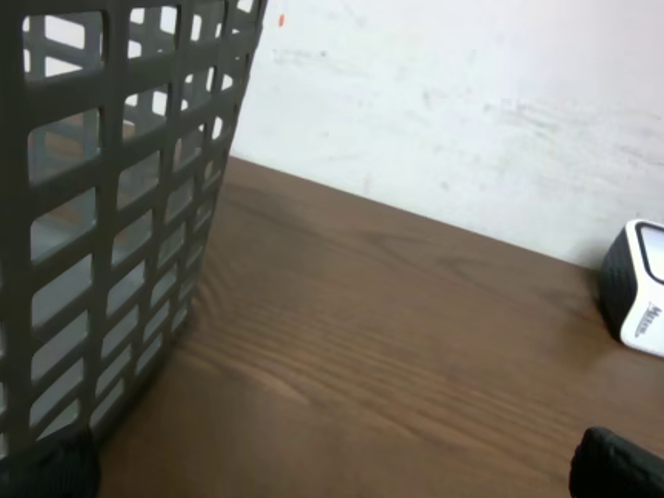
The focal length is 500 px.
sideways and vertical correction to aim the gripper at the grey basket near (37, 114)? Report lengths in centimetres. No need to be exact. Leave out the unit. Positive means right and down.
(-6, -6)
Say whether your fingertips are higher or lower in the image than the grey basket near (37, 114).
lower
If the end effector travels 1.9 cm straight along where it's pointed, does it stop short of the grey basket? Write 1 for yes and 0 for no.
1
